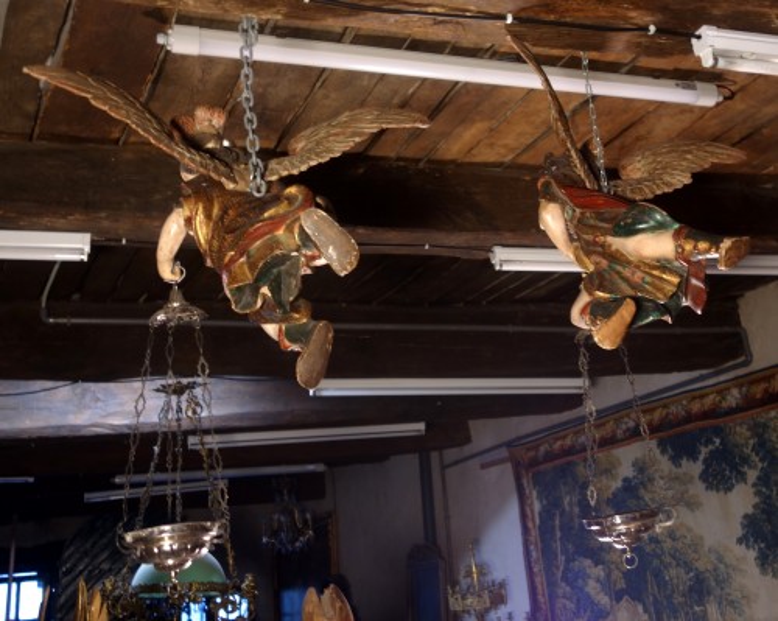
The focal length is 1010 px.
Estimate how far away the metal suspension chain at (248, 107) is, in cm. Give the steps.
Edge pixels: (246, 16), (256, 197)
Physical span ≈ 38.7 cm
Span in the image = √((256 - 246)² + (197 - 16)²) = 181 px
Distance = focal length · physical span / span in the image = 1010 · 38.7 / 181 = 216.0 cm
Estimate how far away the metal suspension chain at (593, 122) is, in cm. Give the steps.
Edge pixels: (583, 52), (603, 191)
Physical span ≈ 34.9 cm
Span in the image = √((603 - 583)² + (191 - 52)²) = 140 px
Distance = focal length · physical span / span in the image = 1010 · 34.9 / 140 = 251.8 cm
